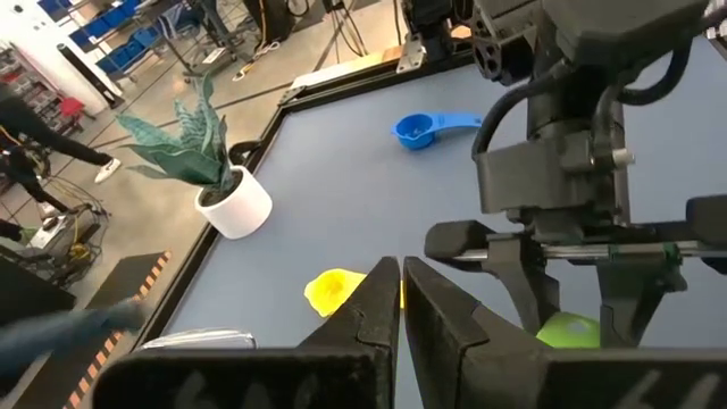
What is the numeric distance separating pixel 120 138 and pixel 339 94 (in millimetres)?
4685

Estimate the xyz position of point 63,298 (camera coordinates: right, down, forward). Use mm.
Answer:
(-2044, 606, 2449)

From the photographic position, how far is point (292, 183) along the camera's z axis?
65.2 centimetres

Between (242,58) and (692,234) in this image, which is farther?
(242,58)

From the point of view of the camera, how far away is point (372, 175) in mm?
575

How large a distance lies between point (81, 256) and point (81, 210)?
0.64m

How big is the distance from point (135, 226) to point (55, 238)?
30.36 inches

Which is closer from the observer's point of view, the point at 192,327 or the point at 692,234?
the point at 692,234

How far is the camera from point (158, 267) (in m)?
2.36

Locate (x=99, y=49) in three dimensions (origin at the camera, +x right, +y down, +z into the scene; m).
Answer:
(-3.641, -2.164, 4.954)

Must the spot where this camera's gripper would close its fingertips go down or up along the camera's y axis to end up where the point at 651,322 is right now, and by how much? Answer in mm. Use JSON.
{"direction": "down", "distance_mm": 73}

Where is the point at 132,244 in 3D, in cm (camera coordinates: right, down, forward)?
(-176.4, 27.6, 274.7)

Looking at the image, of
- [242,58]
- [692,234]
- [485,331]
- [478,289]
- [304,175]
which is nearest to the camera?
[485,331]

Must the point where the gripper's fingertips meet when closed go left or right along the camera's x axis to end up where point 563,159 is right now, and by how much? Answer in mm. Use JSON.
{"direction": "right", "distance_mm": 86}

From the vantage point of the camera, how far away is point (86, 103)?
16.800 feet

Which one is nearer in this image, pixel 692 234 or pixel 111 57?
pixel 692 234

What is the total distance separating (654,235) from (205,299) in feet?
1.74

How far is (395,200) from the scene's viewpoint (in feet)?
1.69

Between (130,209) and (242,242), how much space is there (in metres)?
3.19

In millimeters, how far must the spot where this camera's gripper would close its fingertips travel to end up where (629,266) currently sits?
136

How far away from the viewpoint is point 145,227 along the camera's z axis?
2.85 m

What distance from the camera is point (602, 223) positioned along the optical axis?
18.6 centimetres

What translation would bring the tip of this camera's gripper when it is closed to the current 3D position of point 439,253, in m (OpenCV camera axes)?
(0.038, 0.012, 0.137)

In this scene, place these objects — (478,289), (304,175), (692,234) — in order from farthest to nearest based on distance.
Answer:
(304,175) → (478,289) → (692,234)

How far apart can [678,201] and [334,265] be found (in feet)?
1.23

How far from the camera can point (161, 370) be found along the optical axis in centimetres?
3.5

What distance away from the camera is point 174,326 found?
0.52m
